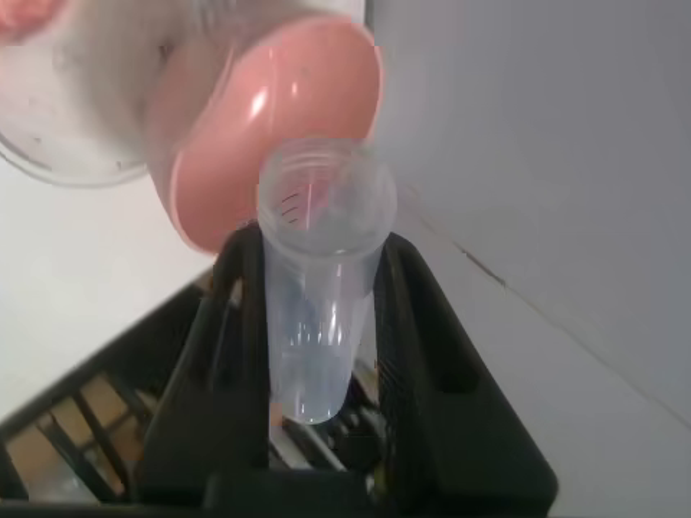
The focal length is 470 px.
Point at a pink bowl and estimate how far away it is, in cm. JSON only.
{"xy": [277, 85], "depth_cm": 28.5}
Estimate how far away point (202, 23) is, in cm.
24.6
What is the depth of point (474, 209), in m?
0.38
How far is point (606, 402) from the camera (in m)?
0.39
